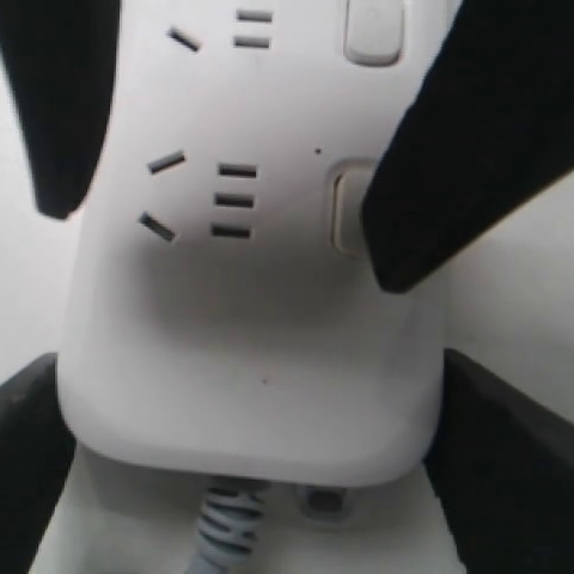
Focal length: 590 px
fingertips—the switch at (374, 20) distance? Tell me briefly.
The straight-line distance between the gripper tips and the switch at (374, 20) is 8.8 cm.
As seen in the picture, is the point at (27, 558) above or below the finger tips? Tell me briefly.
The point at (27, 558) appears below the finger tips in the picture.
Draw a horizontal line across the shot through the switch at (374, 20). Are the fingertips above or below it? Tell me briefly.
The fingertips appear below the switch at (374, 20) in the shot.
